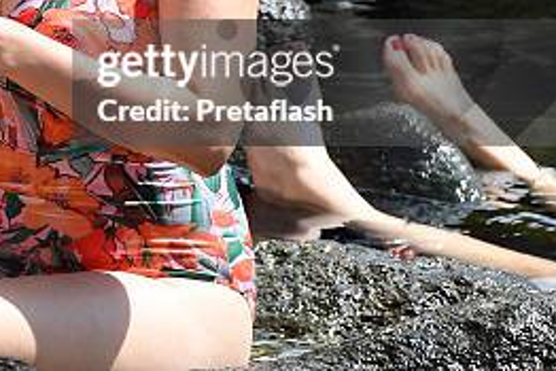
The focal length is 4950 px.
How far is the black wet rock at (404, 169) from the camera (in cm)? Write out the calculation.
Edge pixels: (345, 112), (460, 217)
Real size ≈ 37.2 cm
Size in the image = √((460 − 345)² + (217 − 112)²) = 156 px
Depth = focal length × real size ÷ size in the image = 4950 × 37.2 ÷ 156 = 1180.4 cm
